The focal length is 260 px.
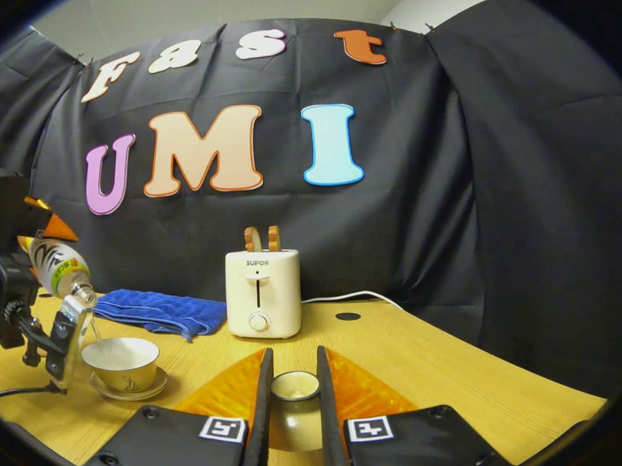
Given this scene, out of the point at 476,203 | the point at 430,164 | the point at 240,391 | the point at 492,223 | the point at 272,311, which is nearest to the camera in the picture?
the point at 240,391

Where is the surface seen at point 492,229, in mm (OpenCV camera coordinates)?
(510, -14, 583)

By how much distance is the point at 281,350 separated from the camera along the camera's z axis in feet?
1.249

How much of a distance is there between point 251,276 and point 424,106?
0.799m

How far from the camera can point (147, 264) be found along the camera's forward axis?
739mm

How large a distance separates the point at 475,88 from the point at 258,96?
745mm

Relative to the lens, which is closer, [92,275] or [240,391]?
[240,391]

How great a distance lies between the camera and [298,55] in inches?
30.11

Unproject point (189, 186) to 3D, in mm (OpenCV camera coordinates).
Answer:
(-383, -171, 732)

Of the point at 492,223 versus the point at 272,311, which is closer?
the point at 272,311

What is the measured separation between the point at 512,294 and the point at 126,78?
1.712 metres

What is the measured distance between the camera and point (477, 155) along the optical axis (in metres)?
0.629

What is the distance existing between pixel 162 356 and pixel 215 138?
714 millimetres

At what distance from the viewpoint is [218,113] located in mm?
736

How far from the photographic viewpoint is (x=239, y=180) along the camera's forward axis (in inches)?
29.21

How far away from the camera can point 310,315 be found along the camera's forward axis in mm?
594

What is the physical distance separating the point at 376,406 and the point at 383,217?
68.1cm

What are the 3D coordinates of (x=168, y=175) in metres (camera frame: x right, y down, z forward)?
(-0.461, -0.219, 0.722)

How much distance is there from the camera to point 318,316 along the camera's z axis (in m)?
0.586

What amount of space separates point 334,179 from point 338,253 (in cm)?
25.0

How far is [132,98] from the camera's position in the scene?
72.5cm

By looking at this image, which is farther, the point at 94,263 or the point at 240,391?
the point at 94,263

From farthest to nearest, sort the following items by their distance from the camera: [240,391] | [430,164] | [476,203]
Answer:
1. [430,164]
2. [476,203]
3. [240,391]
